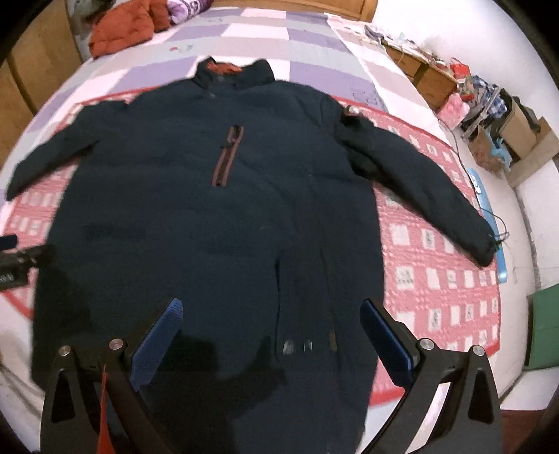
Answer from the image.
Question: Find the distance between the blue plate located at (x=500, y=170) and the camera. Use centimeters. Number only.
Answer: Not in view.

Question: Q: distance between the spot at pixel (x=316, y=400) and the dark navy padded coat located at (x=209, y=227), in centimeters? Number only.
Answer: 27.2

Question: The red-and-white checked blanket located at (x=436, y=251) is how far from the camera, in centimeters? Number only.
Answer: 33.5

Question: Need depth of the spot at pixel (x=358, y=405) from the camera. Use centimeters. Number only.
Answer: 20.7

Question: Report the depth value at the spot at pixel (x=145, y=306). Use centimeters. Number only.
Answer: 22.9

